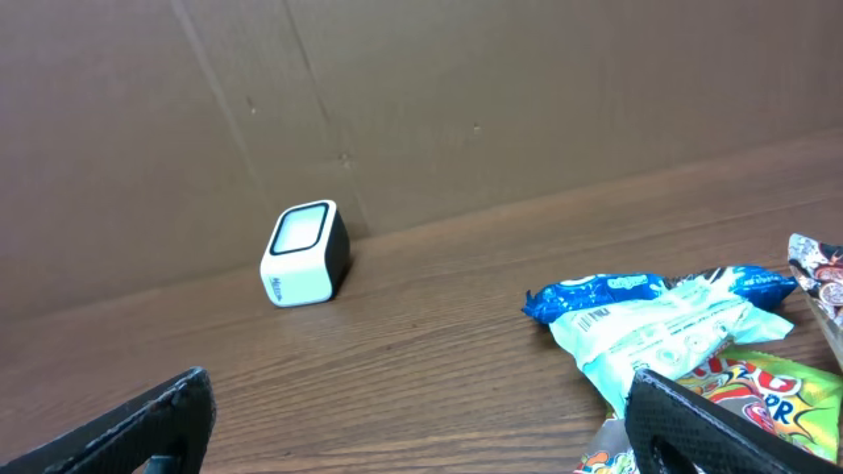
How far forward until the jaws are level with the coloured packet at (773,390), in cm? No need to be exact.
11 centimetres
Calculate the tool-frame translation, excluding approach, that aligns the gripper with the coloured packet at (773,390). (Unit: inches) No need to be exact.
8 inches right; 4 inches down
